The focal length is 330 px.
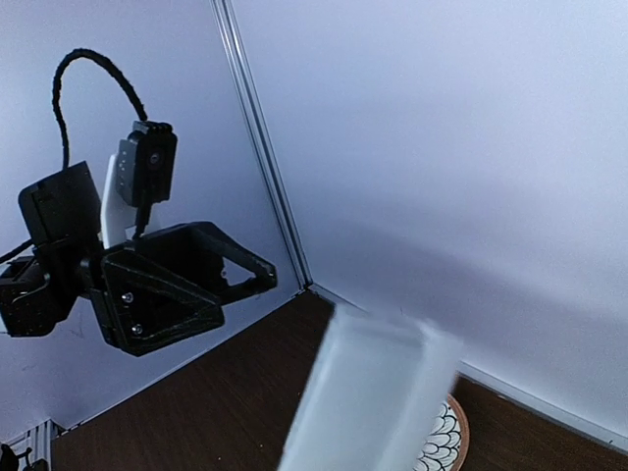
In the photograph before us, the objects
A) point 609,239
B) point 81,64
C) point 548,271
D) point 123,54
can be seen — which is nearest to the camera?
point 609,239

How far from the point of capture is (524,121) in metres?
0.28

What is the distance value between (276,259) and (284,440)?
43.1 cm

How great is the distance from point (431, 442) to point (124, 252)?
0.42 metres

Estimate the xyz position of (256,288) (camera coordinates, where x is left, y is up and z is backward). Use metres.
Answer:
(0.041, -0.037, -0.214)

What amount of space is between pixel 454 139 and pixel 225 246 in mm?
286

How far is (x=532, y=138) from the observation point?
279 millimetres

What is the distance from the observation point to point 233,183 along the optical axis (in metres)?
0.68

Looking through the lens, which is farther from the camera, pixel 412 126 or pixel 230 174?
pixel 230 174

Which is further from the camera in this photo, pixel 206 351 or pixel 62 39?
pixel 206 351

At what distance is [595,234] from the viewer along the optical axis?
0.26 m

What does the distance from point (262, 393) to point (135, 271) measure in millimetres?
437

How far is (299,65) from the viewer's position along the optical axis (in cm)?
50.8

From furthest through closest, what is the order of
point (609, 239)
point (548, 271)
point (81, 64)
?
1. point (81, 64)
2. point (548, 271)
3. point (609, 239)

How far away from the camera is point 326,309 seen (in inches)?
27.26

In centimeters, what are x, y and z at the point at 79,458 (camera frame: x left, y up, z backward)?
(44.8, -42.3, -41.0)

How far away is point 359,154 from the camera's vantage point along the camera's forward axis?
19.60 inches

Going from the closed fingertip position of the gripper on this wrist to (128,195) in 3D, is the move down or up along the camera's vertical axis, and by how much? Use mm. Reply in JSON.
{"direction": "up", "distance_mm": 78}

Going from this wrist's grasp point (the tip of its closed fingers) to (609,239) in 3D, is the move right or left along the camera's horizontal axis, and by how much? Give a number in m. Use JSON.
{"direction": "right", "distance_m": 0.287}

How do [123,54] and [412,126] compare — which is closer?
[412,126]

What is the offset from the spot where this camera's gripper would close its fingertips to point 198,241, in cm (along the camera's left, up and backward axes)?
(8.8, 4.8, -13.7)

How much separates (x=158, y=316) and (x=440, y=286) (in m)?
0.41

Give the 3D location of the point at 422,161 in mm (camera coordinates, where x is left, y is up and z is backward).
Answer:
(-133, 92, -409)

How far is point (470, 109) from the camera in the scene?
32.3 cm

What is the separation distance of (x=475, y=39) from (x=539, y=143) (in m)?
0.12

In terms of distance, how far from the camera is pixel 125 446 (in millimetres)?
438

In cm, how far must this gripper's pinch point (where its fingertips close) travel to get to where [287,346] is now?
55.1
